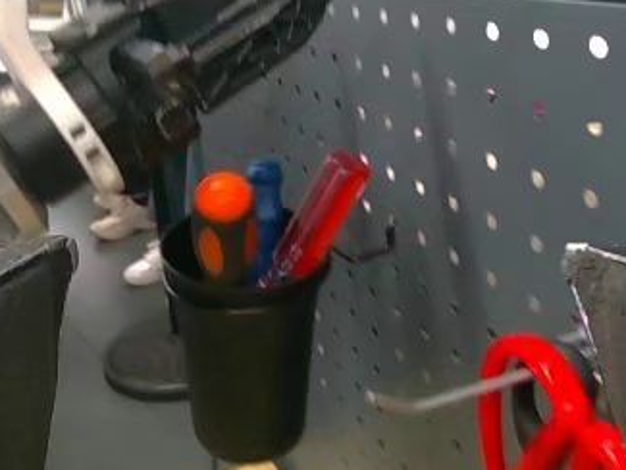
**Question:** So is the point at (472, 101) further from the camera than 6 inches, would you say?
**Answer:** yes

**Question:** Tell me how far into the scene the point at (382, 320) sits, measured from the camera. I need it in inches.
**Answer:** 16.2 inches or so.

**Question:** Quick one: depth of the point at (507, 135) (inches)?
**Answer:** The depth is 11.0 inches.

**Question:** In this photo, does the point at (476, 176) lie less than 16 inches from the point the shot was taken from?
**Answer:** yes

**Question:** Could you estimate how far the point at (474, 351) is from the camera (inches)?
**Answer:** About 13.3 inches from the camera.

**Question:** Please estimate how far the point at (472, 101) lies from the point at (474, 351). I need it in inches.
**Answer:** About 4.4 inches apart.

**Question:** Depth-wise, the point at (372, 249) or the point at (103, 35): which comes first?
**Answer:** The nearer one is the point at (103, 35).

